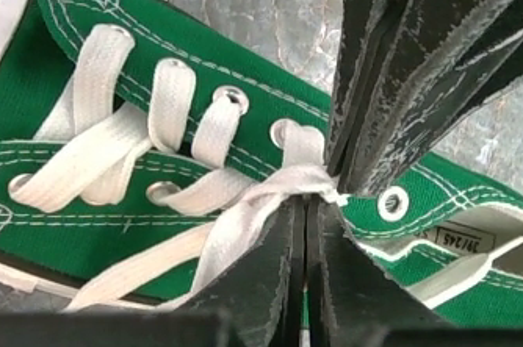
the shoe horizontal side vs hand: left
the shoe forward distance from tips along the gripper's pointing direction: 0.021m
